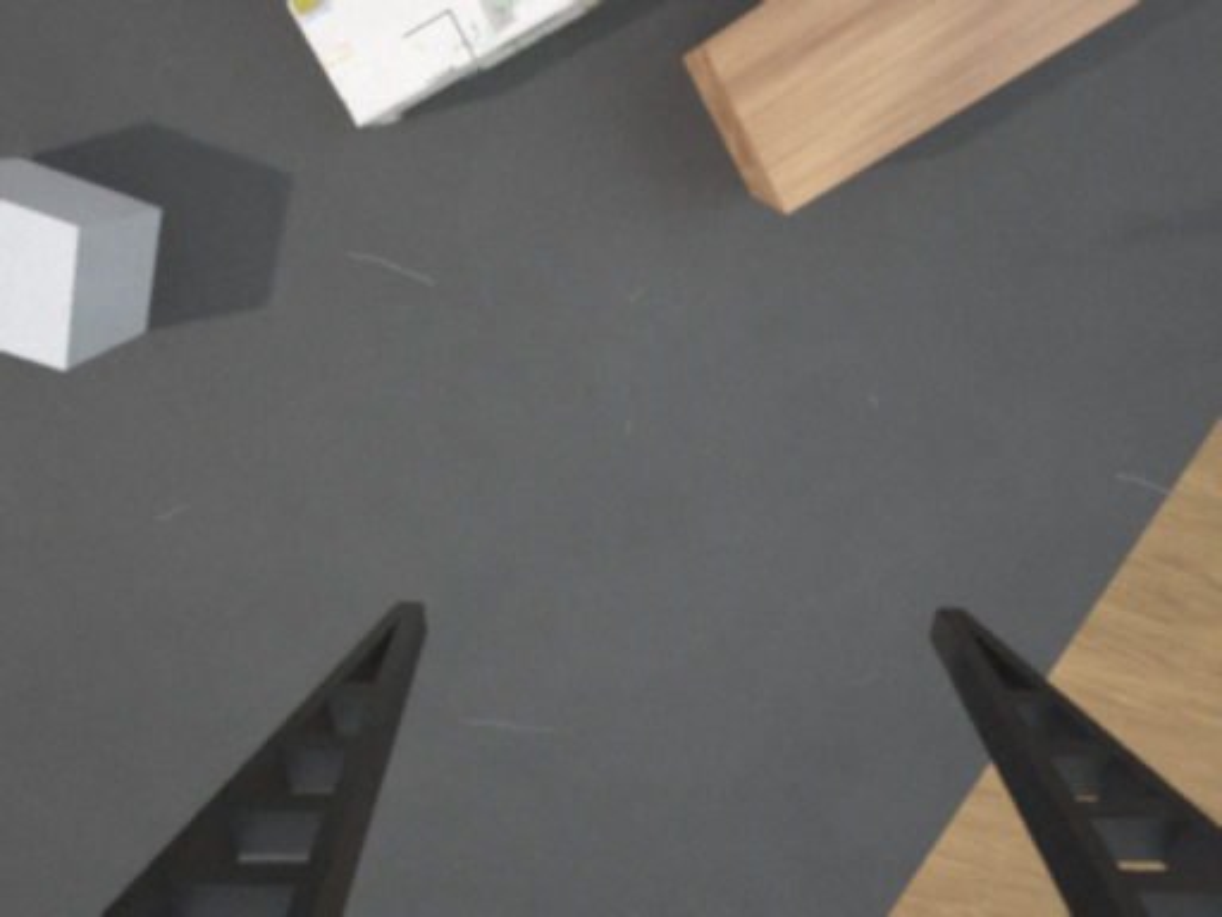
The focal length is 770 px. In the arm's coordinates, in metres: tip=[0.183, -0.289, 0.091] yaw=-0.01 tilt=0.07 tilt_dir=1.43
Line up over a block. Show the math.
Block: at (865, 77)
Where the gripper would land: (637, 339)
Gap right in the image ≈ 0.043 m
Gap up in the image ≈ 0.068 m
Image right, in the arm's axes = (cos(yaw), sin(yaw)) = (cos(-0.01), sin(-0.01)) = (1.000, -0.010)
Image up, in the arm's axes = (-sin(yaw), cos(yaw)) = (0.010, 1.000)
Move = gap right * image right + gap up * image up = 0.043 * (1.000, -0.010) + 0.068 * (0.010, 1.000) = (0.044, 0.068) m
New position = tip + move = (0.183, -0.289) + (0.044, 0.068) = (0.227, -0.221) m
Length of the move = sqrt(0.044^2 + 0.068^2) = 0.081 m
Lined up before moving (within 0.02 m)? 0.081 >= 0.02, so no
